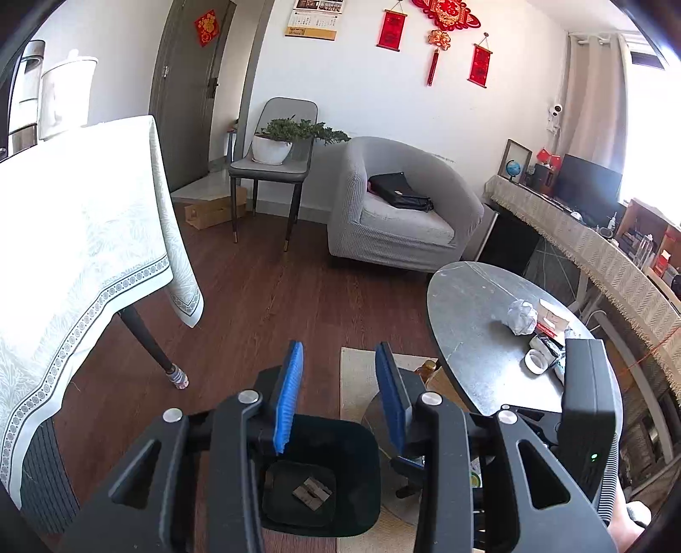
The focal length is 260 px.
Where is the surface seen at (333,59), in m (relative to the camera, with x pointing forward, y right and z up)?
(1.172, -0.028, 1.368)

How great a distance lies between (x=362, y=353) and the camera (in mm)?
930

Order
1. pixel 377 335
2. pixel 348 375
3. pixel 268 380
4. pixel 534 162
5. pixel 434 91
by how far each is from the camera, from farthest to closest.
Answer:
1. pixel 534 162
2. pixel 434 91
3. pixel 377 335
4. pixel 348 375
5. pixel 268 380

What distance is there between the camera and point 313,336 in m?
0.956

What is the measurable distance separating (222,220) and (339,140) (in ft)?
2.896

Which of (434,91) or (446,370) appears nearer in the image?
(446,370)

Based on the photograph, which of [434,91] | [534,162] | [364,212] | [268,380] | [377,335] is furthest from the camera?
[534,162]

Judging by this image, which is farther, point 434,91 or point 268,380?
point 434,91

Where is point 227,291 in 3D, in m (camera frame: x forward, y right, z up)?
(1.056, -0.473, -0.039)

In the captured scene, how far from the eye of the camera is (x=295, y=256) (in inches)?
54.60

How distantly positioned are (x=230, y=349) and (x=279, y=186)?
1.228m

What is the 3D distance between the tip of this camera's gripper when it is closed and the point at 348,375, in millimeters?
764

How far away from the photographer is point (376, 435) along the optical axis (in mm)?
547

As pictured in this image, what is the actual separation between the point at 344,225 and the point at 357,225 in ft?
0.195

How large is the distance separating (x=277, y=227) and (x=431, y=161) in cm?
105.0

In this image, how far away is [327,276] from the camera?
1.287 m

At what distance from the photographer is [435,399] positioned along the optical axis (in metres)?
0.076

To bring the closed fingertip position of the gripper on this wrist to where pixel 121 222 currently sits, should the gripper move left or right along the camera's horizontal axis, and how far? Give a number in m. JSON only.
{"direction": "left", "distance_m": 0.312}

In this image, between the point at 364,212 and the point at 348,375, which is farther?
the point at 364,212

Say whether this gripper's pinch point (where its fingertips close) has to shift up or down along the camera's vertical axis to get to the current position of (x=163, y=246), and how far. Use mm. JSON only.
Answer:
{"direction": "up", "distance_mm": 94}

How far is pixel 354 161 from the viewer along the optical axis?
41.31 inches

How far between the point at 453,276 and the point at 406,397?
407mm

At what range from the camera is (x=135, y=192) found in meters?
0.282

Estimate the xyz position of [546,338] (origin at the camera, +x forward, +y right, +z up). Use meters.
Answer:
(0.298, 0.317, -0.087)

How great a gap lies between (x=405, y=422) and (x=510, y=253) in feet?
6.285

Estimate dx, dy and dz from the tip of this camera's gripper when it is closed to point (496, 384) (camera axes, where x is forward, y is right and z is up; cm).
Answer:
(11.9, 18.6, -8.5)

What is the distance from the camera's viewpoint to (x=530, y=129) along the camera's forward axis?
1.280 m
